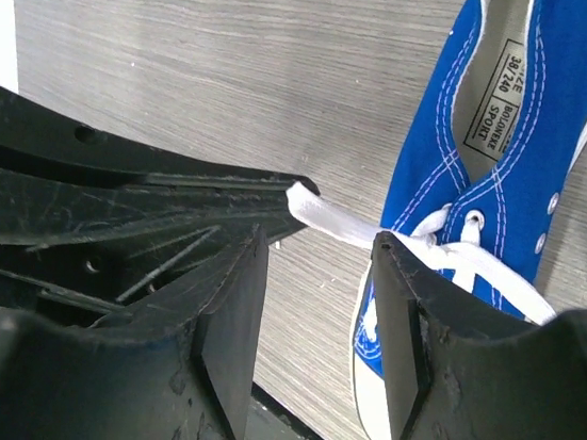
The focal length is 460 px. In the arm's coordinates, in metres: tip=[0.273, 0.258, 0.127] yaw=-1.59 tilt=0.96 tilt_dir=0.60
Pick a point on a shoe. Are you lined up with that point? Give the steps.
Shoe: at (530, 67)
Spot straight below the gripper: (420, 206)
Offset right in the image ≈ 0.051 m
Offset up in the image ≈ 0.055 m
Image right, in the arm's axes = (cos(yaw), sin(yaw)) = (cos(-1.59), sin(-1.59)) = (-0.019, -1.000)
Image up, in the arm's axes = (-sin(yaw), cos(yaw)) = (1.000, -0.019)
Move = offset right × image right + offset up × image up = 0.051 × (-0.019, -1.000) + 0.055 × (1.000, -0.019) = (0.054, -0.052) m
Goal = tip + move = (0.273, 0.258) + (0.054, -0.052) = (0.327, 0.206) m
Distance to move = √(0.054² + (-0.052)²) = 0.075 m
Lined up (within 0.02 m)? 0.075 ≥ 0.02, so no
